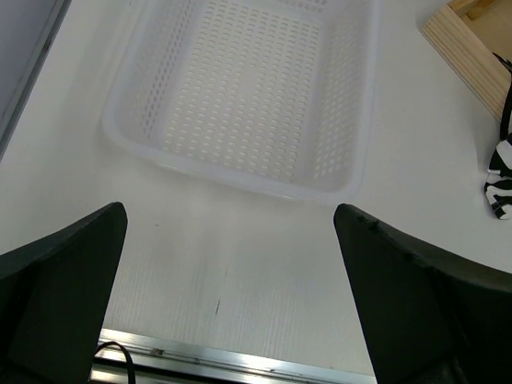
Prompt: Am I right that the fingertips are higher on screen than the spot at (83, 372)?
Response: yes

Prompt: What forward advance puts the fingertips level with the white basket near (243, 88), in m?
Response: 0.315 meters

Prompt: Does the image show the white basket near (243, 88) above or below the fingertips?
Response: above

